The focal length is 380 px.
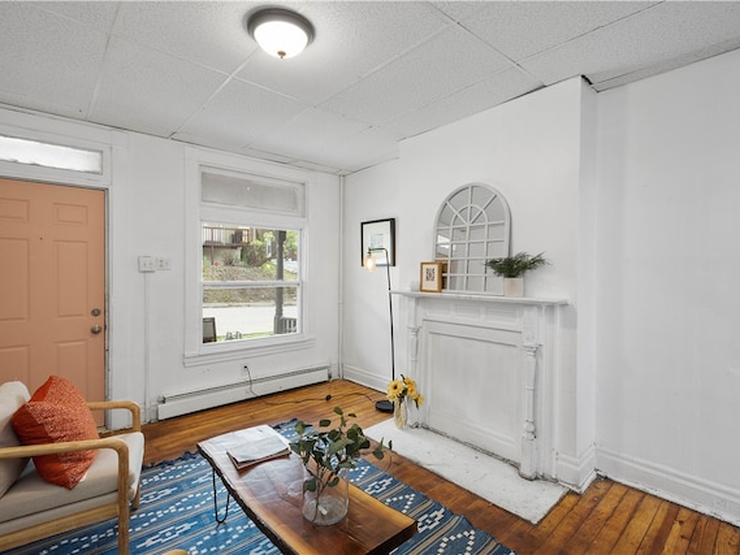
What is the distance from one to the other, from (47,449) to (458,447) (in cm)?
247

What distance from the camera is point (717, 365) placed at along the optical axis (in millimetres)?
2133

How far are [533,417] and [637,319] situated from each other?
0.90 meters

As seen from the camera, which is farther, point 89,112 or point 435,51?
point 89,112

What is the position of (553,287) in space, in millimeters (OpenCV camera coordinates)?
(1193, 67, 2493)

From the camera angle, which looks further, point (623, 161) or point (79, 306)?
point (79, 306)

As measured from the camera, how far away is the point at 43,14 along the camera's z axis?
1.84 metres

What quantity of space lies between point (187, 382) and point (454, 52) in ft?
11.5

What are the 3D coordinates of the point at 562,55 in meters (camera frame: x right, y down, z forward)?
(1.09, -1.26, 2.16)

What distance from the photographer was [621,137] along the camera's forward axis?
8.10 feet

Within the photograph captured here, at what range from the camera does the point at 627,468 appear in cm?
243

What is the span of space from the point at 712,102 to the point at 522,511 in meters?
2.53

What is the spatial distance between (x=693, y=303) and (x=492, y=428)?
1.48 metres

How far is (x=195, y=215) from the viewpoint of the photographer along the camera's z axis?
12.2 ft

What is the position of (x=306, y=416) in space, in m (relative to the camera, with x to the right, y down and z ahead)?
(-0.60, 1.30, 3.59)

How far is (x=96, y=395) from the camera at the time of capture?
321 centimetres

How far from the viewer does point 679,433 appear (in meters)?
2.25

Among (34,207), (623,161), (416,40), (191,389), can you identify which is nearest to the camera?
(416,40)

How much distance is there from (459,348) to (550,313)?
0.78 metres

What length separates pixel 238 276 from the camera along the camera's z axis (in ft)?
13.4

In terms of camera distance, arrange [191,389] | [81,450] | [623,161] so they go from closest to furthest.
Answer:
[81,450]
[623,161]
[191,389]

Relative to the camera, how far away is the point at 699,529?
200cm
